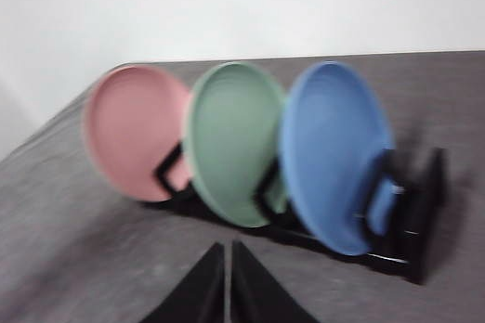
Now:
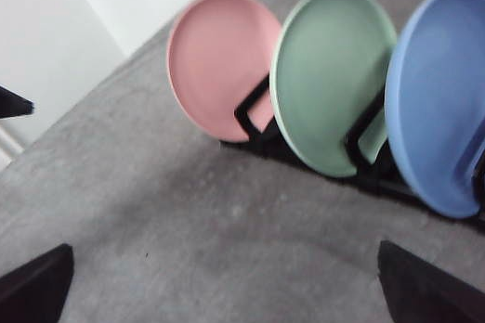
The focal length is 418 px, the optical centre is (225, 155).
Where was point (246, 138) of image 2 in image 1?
[166, 198]
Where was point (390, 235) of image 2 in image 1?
[301, 279]
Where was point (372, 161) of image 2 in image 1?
[278, 212]
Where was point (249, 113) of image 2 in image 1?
[167, 174]
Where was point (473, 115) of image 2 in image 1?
[354, 167]
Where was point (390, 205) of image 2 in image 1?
[297, 250]
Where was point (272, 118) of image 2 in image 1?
[189, 178]
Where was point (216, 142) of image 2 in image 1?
[136, 203]
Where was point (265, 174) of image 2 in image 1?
[185, 231]
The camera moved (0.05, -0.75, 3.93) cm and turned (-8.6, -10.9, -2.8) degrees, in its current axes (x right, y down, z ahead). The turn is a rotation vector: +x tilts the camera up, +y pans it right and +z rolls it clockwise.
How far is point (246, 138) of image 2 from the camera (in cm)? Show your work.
Same point in image 1: (166, 198)
Lens distortion: small
With the camera's turn undone = (166, 198) rotated by (8.6, 10.9, 2.8) degrees = (246, 134)
Parallax in y = 134 - 138 = -4 px, too small to triangulate
Estimated depth ≈ 56.7 cm
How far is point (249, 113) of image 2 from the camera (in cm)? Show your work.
Same point in image 1: (167, 174)
Lens distortion: small
With the camera's turn undone = (167, 174) rotated by (8.6, 10.9, 2.8) degrees = (248, 110)
Parallax in y = 110 - 113 = -3 px, too small to triangulate
Estimated depth ≈ 57.1 cm
